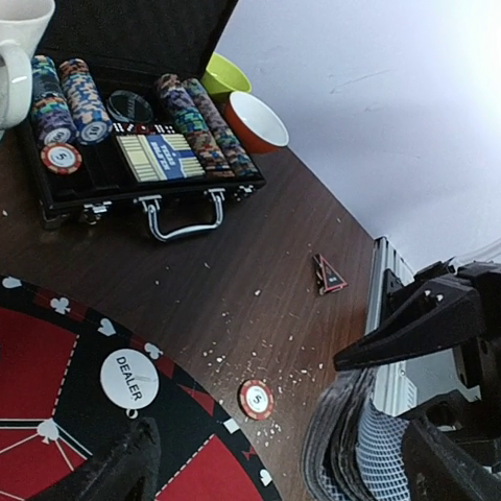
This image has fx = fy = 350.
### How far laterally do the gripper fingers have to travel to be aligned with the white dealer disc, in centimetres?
Just about 11.5 cm to the left.

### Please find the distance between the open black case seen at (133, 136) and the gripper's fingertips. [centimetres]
It measures 34.5 cm.

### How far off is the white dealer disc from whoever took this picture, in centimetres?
I'd say 23.8 cm.

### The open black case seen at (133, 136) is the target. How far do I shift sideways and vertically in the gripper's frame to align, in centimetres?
Move 16.2 cm to the left and 6.5 cm up.

